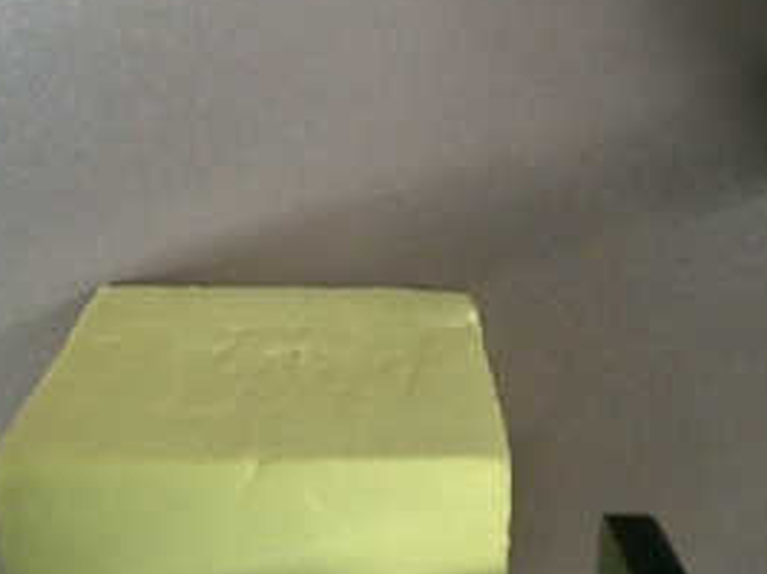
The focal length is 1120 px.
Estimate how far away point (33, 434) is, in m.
0.14
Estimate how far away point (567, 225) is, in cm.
18.5
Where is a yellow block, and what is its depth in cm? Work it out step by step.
Location: (251, 480)
Edges: (4, 559), (504, 559)
Apparent size = 504 - 4 = 500 px
Actual size ~ 6.0 cm
Distance = focal length * actual size / apparent size = 1120 * 6.0 / 500 = 13.4 cm
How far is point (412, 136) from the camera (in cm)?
18.2
